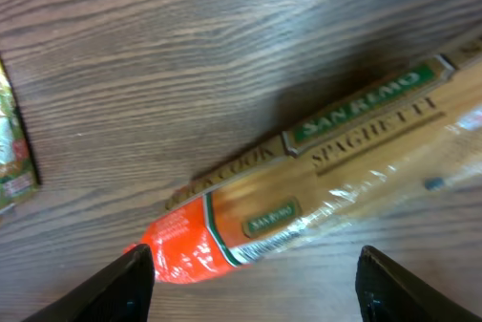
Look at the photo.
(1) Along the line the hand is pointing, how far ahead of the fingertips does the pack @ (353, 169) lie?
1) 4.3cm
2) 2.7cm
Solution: 1
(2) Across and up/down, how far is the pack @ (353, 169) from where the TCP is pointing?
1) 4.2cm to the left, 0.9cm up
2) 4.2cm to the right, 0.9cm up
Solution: 2
